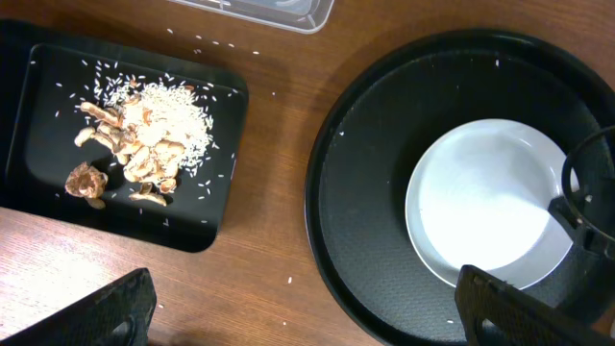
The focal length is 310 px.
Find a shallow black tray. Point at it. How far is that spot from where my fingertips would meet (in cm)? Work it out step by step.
Where the fingertips would meet: at (304, 284), depth ≈ 9.5 cm
Shallow black tray: at (43, 53), depth ≈ 34.7 cm
Ahead = object depth - fingertip depth = 34.7 - 9.5 = 25.2 cm
Right of the fingertips ≈ -29.6 cm
Down from the fingertips ≈ -16.9 cm
Total distance = √(ahead² + right² + down²) = √(25.2² + (-29.6)² + (-16.9)²) = 42.4 cm
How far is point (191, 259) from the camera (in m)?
0.355
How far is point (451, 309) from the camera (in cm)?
35.2
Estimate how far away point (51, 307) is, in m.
0.359
